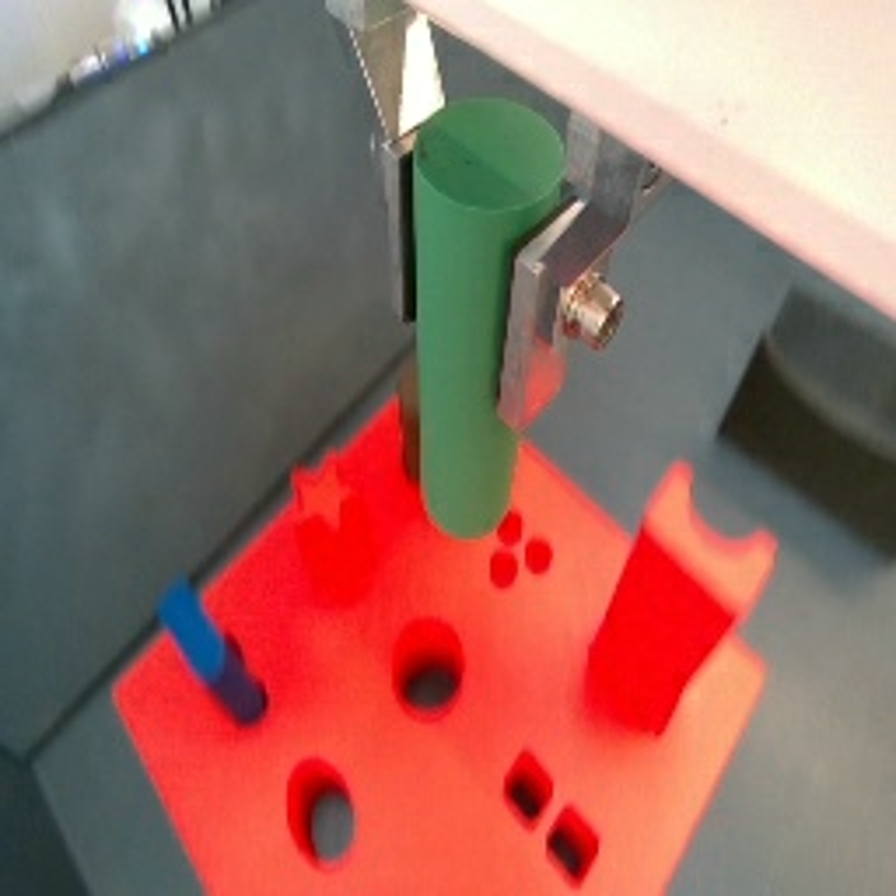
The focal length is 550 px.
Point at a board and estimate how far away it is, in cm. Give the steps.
Pixel: (386, 754)
Opposite edges: (148, 649), (747, 649)
Size in pixels = 747 - 148 = 599 px
Physical size ≈ 30.2 cm
Depth = focal length · physical size / size in pixels = 550 · 30.2 / 599 = 27.7 cm
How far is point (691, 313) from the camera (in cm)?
44.2
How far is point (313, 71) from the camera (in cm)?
38.1
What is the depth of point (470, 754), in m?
0.25
